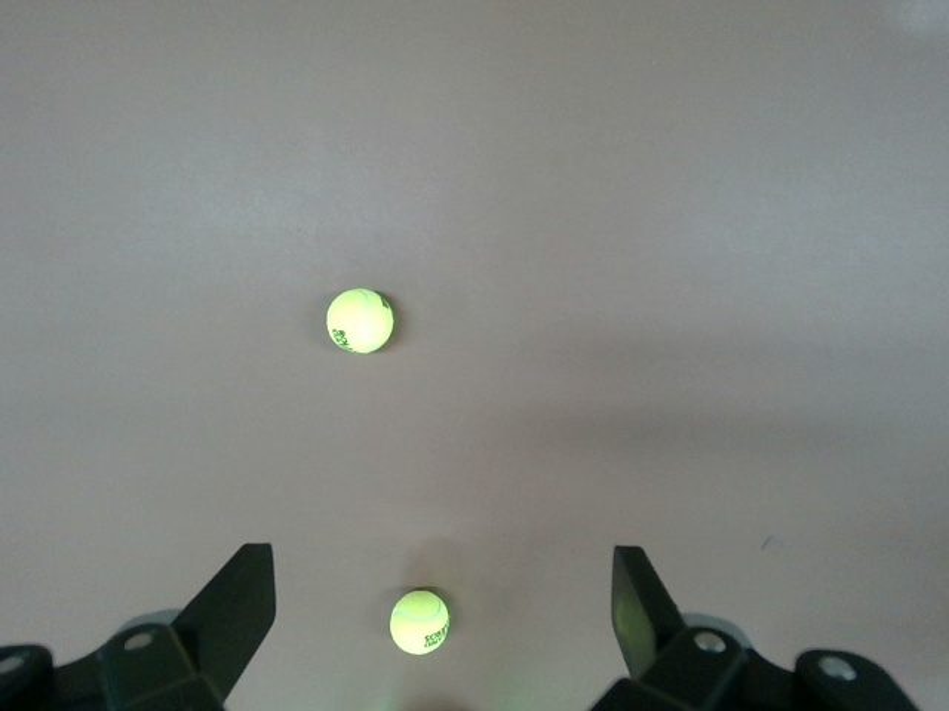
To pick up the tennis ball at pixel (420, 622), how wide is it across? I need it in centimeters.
about 7.0cm
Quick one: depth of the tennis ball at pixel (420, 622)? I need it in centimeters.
about 65.0cm
